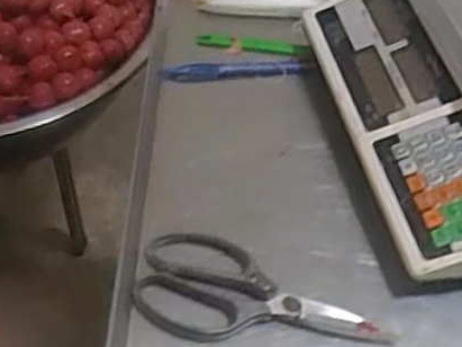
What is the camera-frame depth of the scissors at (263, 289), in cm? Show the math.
Opposite edges: (143, 257), (393, 341)
Physical size across the view ≈ 21.6 cm
Apparent size = √((393 − 143)² + (341 − 257)²) = 264 px
Focal length ≈ 750 px
Distance from the camera = focal length × physical size ÷ apparent size = 750 × 21.6 ÷ 264 = 61.4 cm
